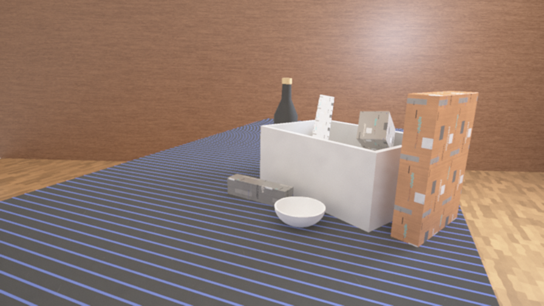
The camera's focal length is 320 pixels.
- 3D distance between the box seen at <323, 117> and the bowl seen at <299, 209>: 281 mm
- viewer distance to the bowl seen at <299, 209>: 742 mm
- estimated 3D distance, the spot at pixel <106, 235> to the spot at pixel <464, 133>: 752 mm
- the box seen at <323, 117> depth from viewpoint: 887 mm
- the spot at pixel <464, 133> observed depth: 665 mm
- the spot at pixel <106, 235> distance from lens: 632 mm
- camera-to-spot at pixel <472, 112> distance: 670 mm
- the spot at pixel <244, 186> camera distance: 824 mm
